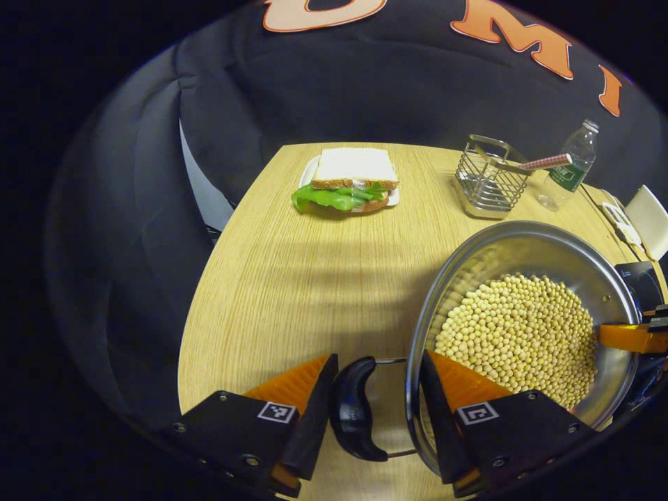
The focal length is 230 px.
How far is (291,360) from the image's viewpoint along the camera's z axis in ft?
0.551

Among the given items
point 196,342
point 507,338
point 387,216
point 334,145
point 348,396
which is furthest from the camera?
point 334,145

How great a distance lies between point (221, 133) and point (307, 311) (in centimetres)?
59.1

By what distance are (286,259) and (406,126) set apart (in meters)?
0.466

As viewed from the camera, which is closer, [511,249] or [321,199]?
[511,249]

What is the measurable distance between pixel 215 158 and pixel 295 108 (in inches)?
11.07

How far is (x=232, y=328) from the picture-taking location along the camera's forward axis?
0.629 feet

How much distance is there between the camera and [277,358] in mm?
170

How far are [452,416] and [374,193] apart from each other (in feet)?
0.787

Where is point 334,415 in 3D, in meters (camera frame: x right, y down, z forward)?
(-0.005, 0.095, 0.084)

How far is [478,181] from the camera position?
0.219 meters

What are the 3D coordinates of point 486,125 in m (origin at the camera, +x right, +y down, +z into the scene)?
(0.356, -0.363, 0.370)

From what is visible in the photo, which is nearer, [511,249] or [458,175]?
[511,249]

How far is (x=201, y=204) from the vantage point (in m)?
0.710

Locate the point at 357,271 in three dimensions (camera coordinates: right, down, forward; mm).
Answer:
(23, 23, 221)

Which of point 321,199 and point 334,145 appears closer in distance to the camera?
point 321,199

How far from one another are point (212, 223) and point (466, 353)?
99.4 cm

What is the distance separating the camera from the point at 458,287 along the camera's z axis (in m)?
0.152

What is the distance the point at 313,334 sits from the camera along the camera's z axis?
0.183 m

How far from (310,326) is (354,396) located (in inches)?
3.85

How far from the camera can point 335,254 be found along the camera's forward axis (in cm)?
23.8

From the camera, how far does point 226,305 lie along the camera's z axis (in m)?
0.208

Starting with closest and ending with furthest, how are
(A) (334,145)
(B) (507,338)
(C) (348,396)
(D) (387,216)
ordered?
(C) (348,396), (B) (507,338), (D) (387,216), (A) (334,145)
